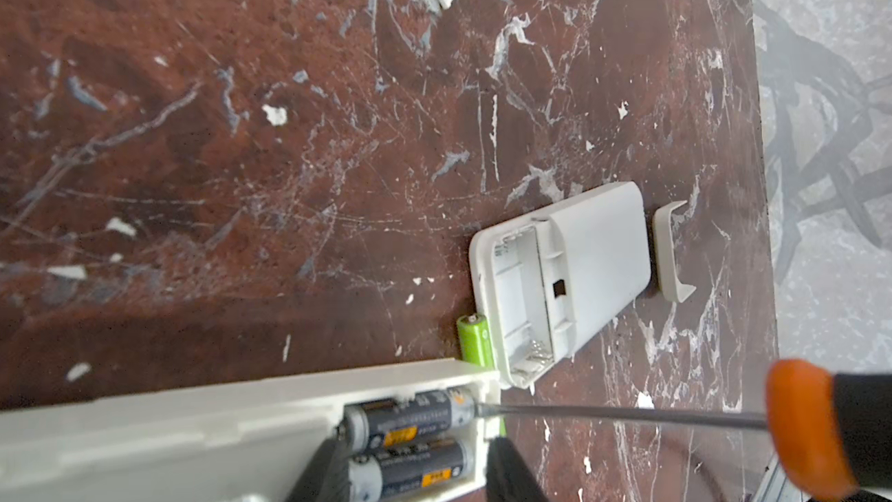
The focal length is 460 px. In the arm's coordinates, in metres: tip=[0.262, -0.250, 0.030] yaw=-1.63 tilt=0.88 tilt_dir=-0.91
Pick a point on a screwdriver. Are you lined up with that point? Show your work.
Screwdriver: at (805, 434)
Where the gripper would land if it went straight down: (372, 450)
Offset right in the image ≈ 0.023 m
Offset up in the image ≈ 0.017 m
Image right, in the arm's axes = (cos(yaw), sin(yaw)) = (cos(-1.63), sin(-1.63)) = (-0.059, -0.998)
Image up, in the arm's axes = (-sin(yaw), cos(yaw)) = (0.998, -0.059)
Move = offset right × image right + offset up × image up = 0.023 × (-0.059, -0.998) + 0.017 × (0.998, -0.059) = (0.016, -0.024) m
New position = tip + move = (0.262, -0.250) + (0.016, -0.024) = (0.278, -0.274) m
Length of the move = √(0.016² + (-0.024)²) = 0.029 m
Lined up (within 0.02 m)? 0.029 ≥ 0.02, so no
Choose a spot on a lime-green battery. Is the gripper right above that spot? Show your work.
Lime-green battery: at (475, 345)
Where the gripper would land if it went straight down: (372, 450)
Offset right in the image ≈ 0.056 m
Offset up in the image ≈ 0.010 m
Image right, in the arm's axes = (cos(yaw), sin(yaw)) = (cos(-1.63), sin(-1.63)) = (-0.059, -0.998)
Image up, in the arm's axes = (-sin(yaw), cos(yaw)) = (0.998, -0.059)
Move = offset right × image right + offset up × image up = 0.056 × (-0.059, -0.998) + 0.010 × (0.998, -0.059) = (0.007, -0.056) m
New position = tip + move = (0.262, -0.250) + (0.007, -0.056) = (0.269, -0.306) m
Length of the move = √(0.007² + (-0.056)²) = 0.056 m
Lined up (within 0.02 m)? 0.056 ≥ 0.02, so no
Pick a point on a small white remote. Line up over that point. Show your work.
Small white remote: at (577, 269)
Where the gripper would land if it went straight down: (372, 450)
Offset right in the image ≈ 0.106 m
Offset up in the image ≈ 0.031 m
Image right, in the arm's axes = (cos(yaw), sin(yaw)) = (cos(-1.63), sin(-1.63)) = (-0.059, -0.998)
Image up, in the arm's axes = (-sin(yaw), cos(yaw)) = (0.998, -0.059)
Move = offset right × image right + offset up × image up = 0.106 × (-0.059, -0.998) + 0.031 × (0.998, -0.059) = (0.025, -0.108) m
New position = tip + move = (0.262, -0.250) + (0.025, -0.108) = (0.287, -0.358) m
Length of the move = √(0.025² + (-0.108)²) = 0.111 m
Lined up before the move (within 0.02 m)? 0.111 ≥ 0.02, so no
